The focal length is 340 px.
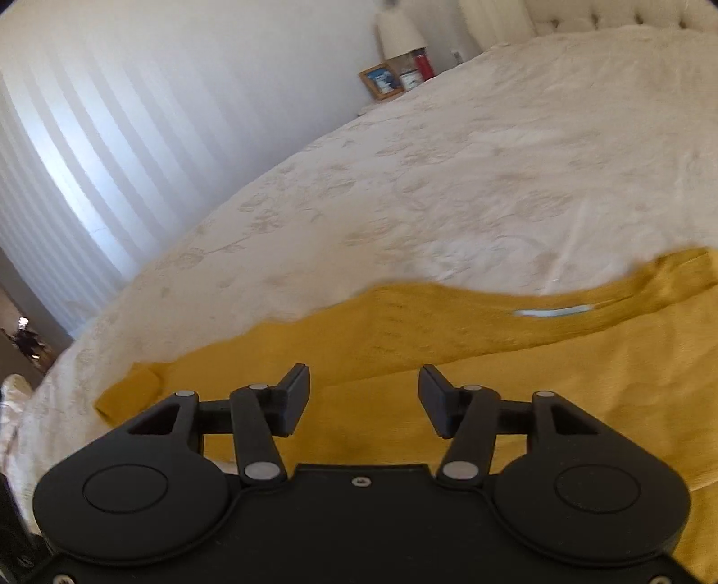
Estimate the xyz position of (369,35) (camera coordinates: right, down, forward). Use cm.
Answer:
(4.1, -122.8, 125.7)

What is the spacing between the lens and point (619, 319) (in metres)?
0.171

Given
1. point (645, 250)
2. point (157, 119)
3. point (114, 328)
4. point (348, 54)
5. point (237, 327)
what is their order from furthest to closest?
point (348, 54) > point (157, 119) > point (114, 328) > point (237, 327) > point (645, 250)

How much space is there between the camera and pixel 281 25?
3.435 ft

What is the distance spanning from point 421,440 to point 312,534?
0.155 meters

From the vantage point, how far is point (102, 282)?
1106mm

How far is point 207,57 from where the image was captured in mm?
957

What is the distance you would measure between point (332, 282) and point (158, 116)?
115.7cm

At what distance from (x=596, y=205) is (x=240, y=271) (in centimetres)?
42.5

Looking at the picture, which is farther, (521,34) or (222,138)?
(222,138)

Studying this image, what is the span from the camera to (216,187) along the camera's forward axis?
3.887 ft

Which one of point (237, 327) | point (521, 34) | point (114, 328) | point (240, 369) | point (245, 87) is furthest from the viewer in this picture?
point (245, 87)

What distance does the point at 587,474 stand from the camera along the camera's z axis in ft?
0.151

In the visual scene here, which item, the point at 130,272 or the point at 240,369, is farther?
the point at 130,272

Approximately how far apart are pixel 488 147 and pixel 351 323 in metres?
0.317

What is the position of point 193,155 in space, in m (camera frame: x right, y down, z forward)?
(-0.634, -0.522, 1.091)

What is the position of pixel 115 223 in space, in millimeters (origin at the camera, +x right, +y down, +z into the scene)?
(-926, -263, 1003)

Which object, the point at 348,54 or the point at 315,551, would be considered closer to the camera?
the point at 315,551

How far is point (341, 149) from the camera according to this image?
594mm

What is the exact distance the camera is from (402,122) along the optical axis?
23.53 inches

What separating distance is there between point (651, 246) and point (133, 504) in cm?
32.2

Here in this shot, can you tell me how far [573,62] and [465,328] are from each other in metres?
0.773

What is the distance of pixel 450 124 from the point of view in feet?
1.689
